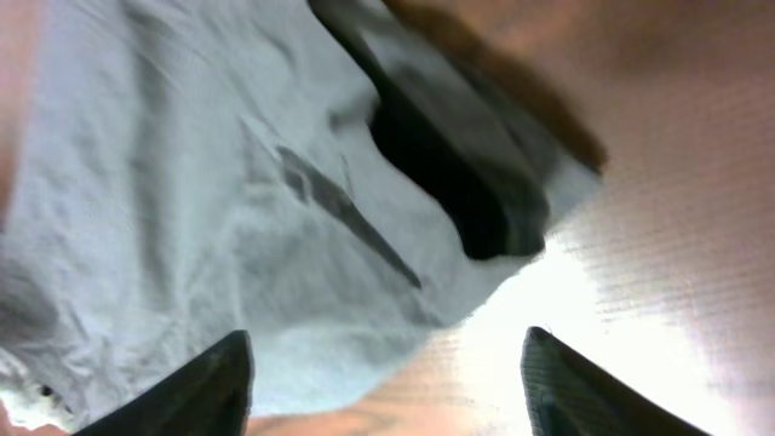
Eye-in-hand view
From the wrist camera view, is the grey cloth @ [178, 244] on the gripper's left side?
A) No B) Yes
B
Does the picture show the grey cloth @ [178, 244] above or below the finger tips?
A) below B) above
B
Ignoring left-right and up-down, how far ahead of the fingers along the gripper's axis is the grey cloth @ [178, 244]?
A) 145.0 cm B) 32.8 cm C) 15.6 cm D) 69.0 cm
C
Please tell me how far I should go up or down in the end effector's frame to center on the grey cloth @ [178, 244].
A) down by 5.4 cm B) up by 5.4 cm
A
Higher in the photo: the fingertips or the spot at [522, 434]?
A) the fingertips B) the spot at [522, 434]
A
